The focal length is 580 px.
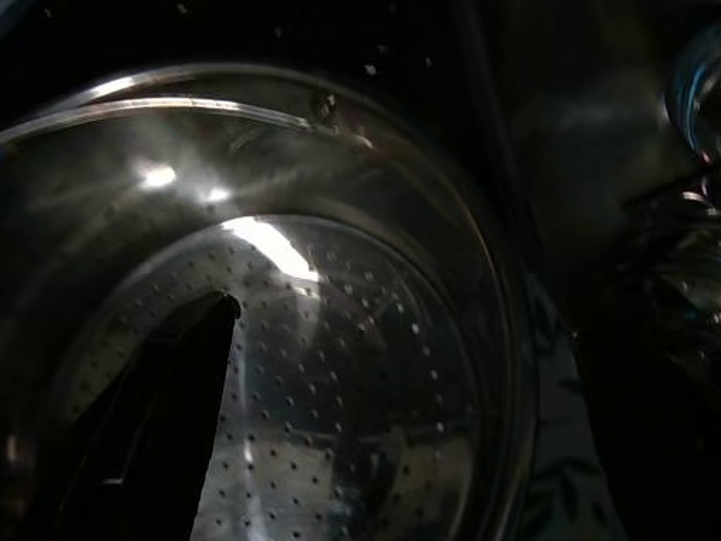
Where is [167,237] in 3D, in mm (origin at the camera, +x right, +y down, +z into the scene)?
(-81, -14, 243)

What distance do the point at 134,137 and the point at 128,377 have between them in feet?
0.54

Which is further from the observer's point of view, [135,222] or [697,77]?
[697,77]

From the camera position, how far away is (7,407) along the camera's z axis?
231mm

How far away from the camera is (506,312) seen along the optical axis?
18.2cm

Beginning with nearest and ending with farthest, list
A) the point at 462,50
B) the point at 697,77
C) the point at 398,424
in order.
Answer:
the point at 398,424 < the point at 462,50 < the point at 697,77

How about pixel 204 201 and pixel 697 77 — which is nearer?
pixel 204 201

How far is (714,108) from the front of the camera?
39.7 centimetres

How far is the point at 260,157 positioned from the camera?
223mm

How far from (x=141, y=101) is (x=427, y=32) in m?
0.14

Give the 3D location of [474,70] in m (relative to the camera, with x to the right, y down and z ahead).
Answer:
(0.054, -0.095, 0.269)

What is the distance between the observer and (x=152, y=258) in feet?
0.80

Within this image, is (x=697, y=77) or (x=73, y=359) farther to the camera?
(x=697, y=77)

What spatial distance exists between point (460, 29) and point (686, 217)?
22.3cm

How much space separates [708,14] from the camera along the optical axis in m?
0.41

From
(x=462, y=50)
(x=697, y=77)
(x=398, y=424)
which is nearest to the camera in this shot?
(x=398, y=424)

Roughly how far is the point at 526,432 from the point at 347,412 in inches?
2.83

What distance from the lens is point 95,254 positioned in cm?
23.9

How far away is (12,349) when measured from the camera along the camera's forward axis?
231mm

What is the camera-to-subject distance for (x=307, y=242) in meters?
0.23

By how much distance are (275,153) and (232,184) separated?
0.03m

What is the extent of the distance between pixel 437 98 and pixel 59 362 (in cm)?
19.3

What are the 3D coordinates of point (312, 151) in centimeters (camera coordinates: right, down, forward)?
(-1.8, -4.6, 21.8)
